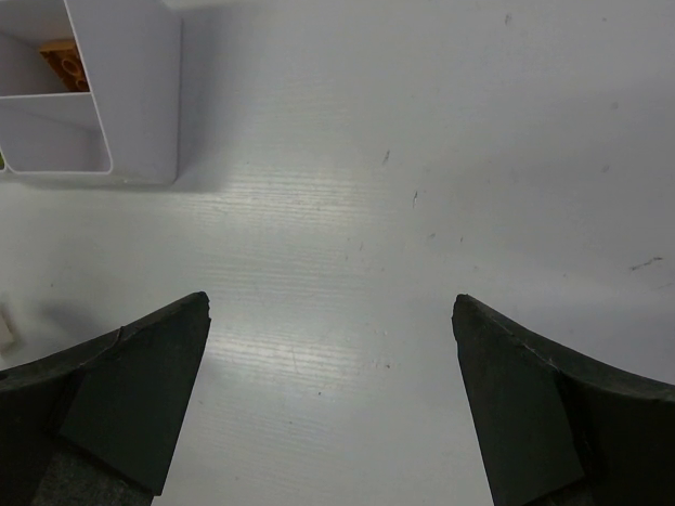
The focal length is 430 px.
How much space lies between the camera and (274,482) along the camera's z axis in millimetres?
340

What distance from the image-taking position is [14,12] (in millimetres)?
269

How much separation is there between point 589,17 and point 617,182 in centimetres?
10.7

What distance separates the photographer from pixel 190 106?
350 millimetres

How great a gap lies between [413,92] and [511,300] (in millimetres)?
160

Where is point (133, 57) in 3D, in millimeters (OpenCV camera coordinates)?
(-143, -137, 297)

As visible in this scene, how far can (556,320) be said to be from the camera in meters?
0.277

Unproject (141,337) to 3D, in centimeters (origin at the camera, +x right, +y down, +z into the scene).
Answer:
(-4.7, 2.0, 10.3)

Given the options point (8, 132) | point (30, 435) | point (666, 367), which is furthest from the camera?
point (8, 132)

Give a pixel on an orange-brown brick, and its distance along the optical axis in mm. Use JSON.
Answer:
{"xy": [65, 59], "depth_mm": 306}

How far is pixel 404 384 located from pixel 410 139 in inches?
6.91

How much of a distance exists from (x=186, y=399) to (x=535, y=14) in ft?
1.000

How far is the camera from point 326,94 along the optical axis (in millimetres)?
317

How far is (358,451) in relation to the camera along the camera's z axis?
1.047ft

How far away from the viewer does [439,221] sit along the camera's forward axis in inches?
11.69

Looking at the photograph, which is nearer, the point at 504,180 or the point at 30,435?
the point at 30,435

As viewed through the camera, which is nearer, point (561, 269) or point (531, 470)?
point (531, 470)

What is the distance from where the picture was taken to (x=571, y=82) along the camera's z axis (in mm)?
270
